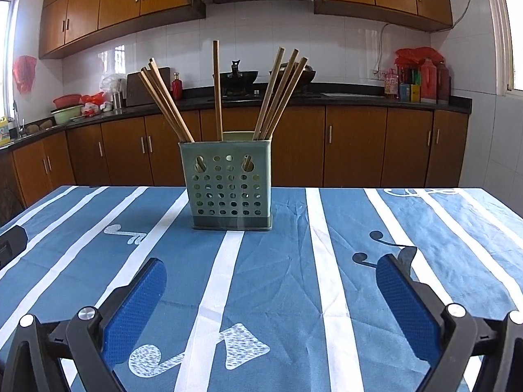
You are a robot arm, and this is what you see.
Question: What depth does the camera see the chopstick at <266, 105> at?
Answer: Close to 30.1 centimeters.

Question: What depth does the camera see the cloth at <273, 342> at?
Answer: Close to 20.5 centimeters.

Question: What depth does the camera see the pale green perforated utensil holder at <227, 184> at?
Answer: Close to 36.6 centimeters.

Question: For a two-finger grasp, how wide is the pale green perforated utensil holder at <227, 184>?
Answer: roughly 12.8 centimeters

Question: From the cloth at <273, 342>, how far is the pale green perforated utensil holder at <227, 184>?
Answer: The distance is about 22.9 centimeters.

